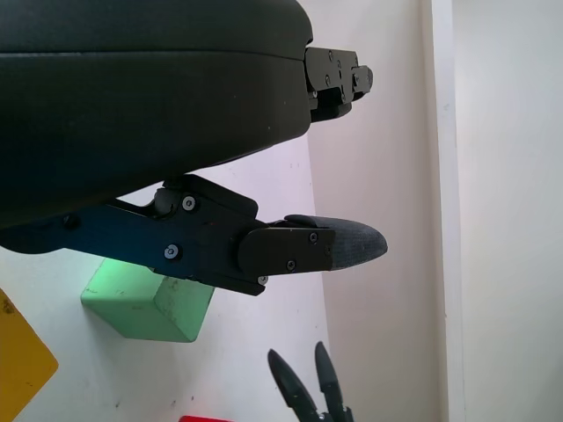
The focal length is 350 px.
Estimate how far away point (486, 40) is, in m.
0.525
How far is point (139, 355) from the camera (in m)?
0.208
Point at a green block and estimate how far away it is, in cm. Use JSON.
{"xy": [150, 303], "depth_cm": 15.1}
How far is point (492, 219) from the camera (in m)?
0.578
